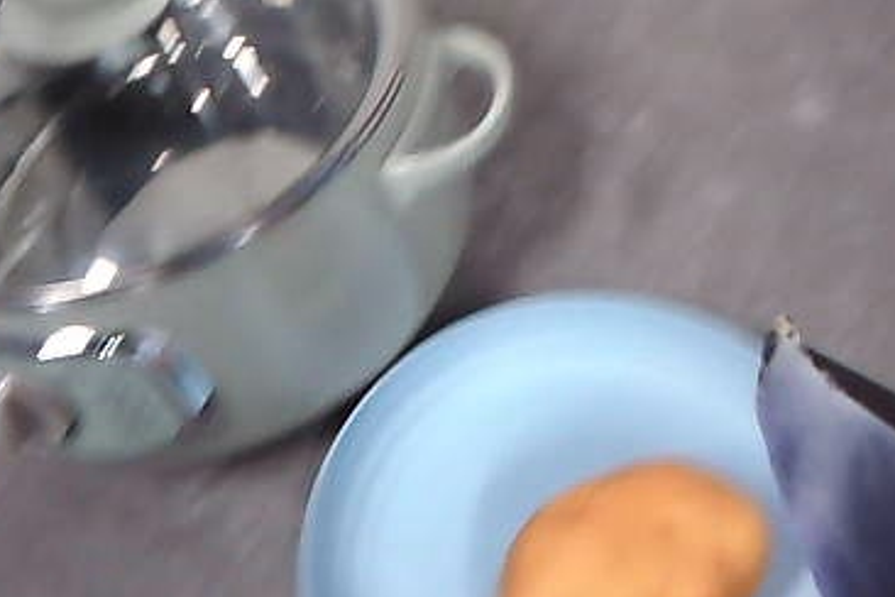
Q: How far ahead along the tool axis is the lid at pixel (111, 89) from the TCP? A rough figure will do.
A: Roughly 40 centimetres.
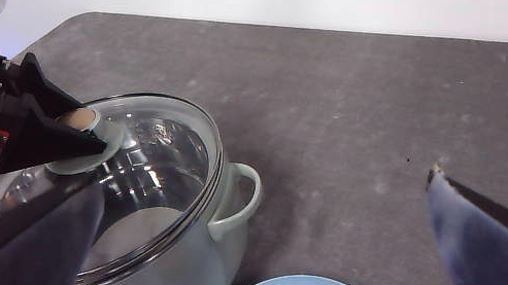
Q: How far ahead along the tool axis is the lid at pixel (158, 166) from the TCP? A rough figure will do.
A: Roughly 34 centimetres.
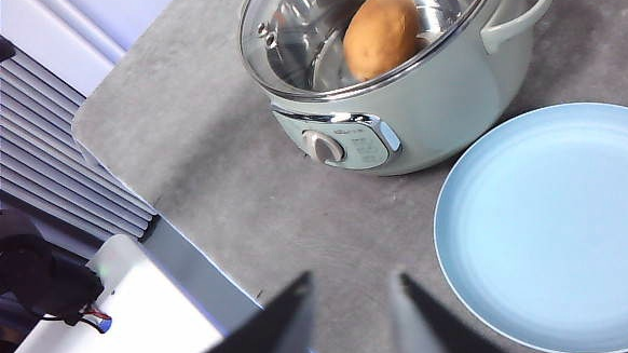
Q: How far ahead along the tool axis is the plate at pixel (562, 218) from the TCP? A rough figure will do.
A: Roughly 23 centimetres.
